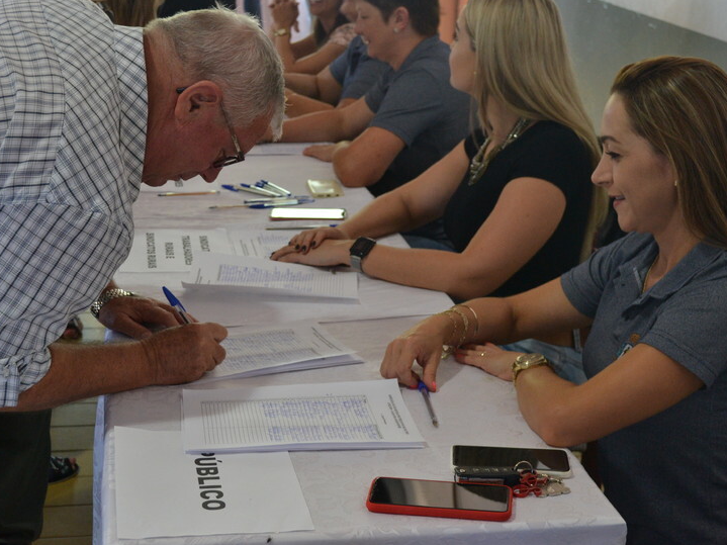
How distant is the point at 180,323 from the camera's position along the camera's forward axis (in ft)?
5.50

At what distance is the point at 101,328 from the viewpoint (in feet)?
11.4

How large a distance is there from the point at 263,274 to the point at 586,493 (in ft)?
3.15

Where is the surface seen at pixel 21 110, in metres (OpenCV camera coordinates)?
(-0.41, -0.19, 1.10)

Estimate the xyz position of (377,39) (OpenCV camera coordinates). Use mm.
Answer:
(51, -839, 3341)

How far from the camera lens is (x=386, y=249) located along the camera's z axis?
6.80ft

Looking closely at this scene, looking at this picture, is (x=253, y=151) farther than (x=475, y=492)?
Yes

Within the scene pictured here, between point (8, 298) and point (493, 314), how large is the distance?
0.99 metres

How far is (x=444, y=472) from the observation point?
1.26 m

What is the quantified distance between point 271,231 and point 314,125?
122cm

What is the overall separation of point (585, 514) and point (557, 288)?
749 millimetres

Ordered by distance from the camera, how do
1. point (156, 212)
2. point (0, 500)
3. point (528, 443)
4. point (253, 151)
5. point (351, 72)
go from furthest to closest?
point (351, 72) → point (253, 151) → point (156, 212) → point (0, 500) → point (528, 443)

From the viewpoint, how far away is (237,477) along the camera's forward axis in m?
1.21

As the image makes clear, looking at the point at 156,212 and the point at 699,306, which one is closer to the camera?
the point at 699,306

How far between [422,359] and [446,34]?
5.00 meters

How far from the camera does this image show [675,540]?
1.48m

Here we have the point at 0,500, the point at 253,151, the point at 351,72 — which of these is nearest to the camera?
the point at 0,500

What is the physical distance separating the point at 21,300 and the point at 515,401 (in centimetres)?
79

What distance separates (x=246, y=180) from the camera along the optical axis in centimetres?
283

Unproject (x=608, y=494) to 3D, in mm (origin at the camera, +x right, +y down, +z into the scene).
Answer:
(423, 385, 1614)

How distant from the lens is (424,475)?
4.10ft

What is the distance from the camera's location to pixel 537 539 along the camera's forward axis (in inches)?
45.5

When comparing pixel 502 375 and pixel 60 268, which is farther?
pixel 502 375
